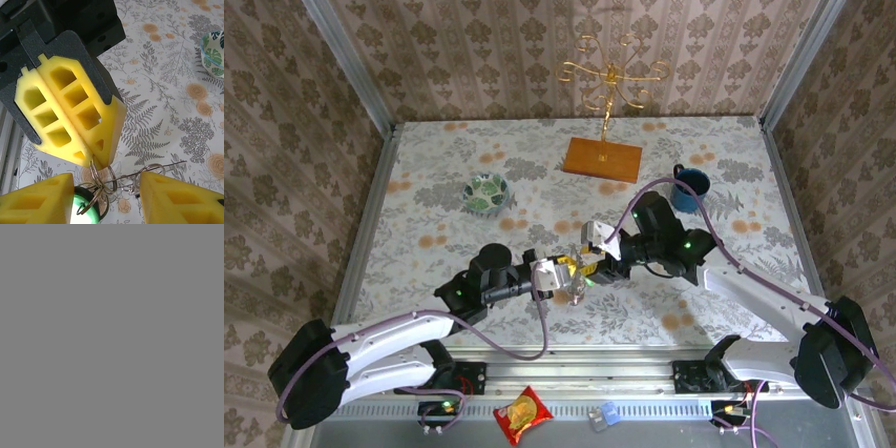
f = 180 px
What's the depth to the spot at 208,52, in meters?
0.398 m
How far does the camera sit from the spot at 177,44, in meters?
0.440 m
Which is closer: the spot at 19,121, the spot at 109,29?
the spot at 19,121
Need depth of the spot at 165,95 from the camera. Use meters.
0.354 m
